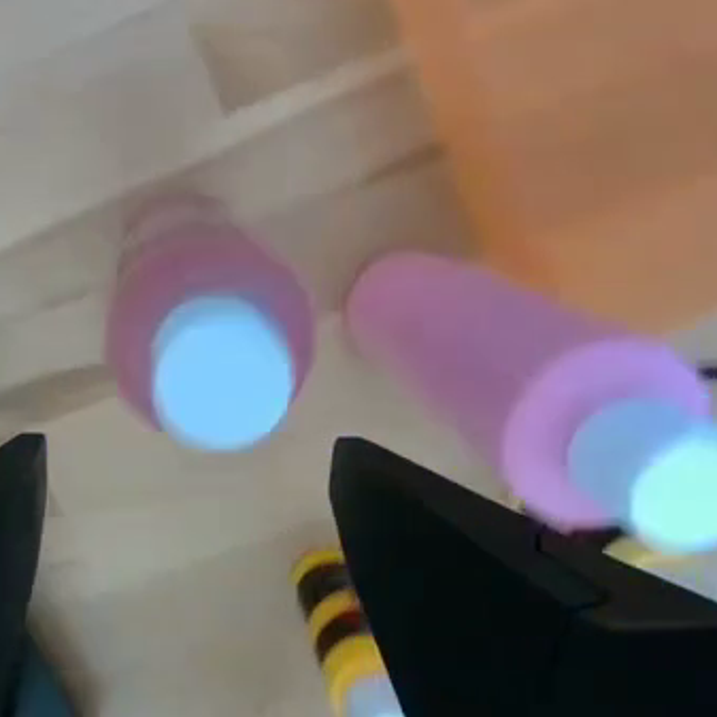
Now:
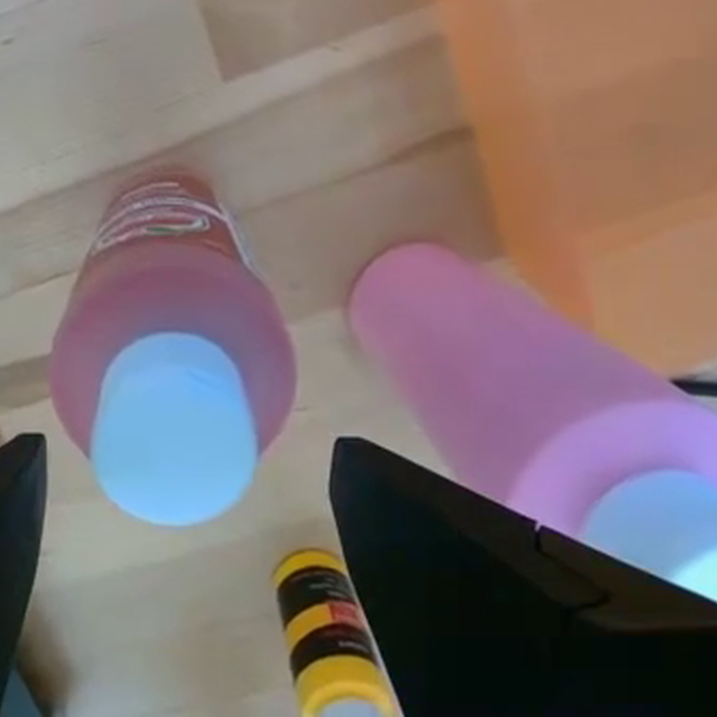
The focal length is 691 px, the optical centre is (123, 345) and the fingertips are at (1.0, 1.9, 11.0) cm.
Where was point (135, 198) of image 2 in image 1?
[155, 213]
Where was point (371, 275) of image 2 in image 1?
[365, 280]
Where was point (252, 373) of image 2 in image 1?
[284, 323]
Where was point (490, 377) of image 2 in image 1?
[475, 345]
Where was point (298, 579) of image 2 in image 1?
[316, 575]
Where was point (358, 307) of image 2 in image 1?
[354, 309]
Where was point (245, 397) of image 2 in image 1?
[281, 341]
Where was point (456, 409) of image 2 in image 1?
[448, 378]
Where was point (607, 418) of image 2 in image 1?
[573, 359]
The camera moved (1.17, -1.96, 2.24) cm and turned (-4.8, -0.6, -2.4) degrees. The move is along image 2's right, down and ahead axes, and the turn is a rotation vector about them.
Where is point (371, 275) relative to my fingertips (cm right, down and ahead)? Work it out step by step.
In image 1: (365, 280)
Lens distortion: small
Without the rotation = (365, 280) rotated by (4.8, 0.6, 2.4) degrees = (380, 231)
Disparity in y = 231 - 275 = -44 px
Pixels from centre = 231 - 345 = -114 px
Depth = (focal length * move down - pixels from centre * move ahead) / disparity = (691 * (-1.96) - (-114) * 2.24) / (-44) = (-1354.36 - (-255.36)) / (-44) = -1099 / (-44) = 25.0 cm
Right of the camera = (x - centre x) * depth / focal length = (371 - 123) * 25.0 / 691 = 9.0 cm
Down from the camera = (y - centre y) * depth / focal length = (275 - 345) * 25.0 / 691 = -2.5 cm
From the fingertips = (right, down, depth) - fingertips = (9.0, -2.5, 25.0) - (1.0, 1.9, 11.0) = (8.0, -4.4, 14.0) cm
Would the fingertips close on that exact spot? no
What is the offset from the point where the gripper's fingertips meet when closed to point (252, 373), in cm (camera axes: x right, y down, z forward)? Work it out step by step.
In image 1: (284, 323)
Lens distortion: small
Without the rotation = (284, 323) rotated by (4.8, 0.6, 2.4) degrees = (295, 272)
Disparity in y = 272 - 373 = -101 px
Pixels from centre = 272 - 345 = -73 px
Depth = (focal length * move down - pixels from centre * move ahead) / disparity = (691 * (-1.96) - (-73) * 2.24) / (-101) = (-1354.36 - (-163.52)) / (-101) = -1190.84 / (-101) = 11.8 cm
Right of the camera = (x - centre x) * depth / focal length = (252 - 123) * 11.8 / 691 = 2.2 cm
Down from the camera = (y - centre y) * depth / focal length = (373 - 345) * 11.8 / 691 = 0.5 cm
From the fingertips = (right, down, depth) - fingertips = (2.2, 0.5, 11.8) - (1.0, 1.9, 11.0) = (1.2, -1.4, 0.8) cm
Would the fingertips close on that exact spot? maybe
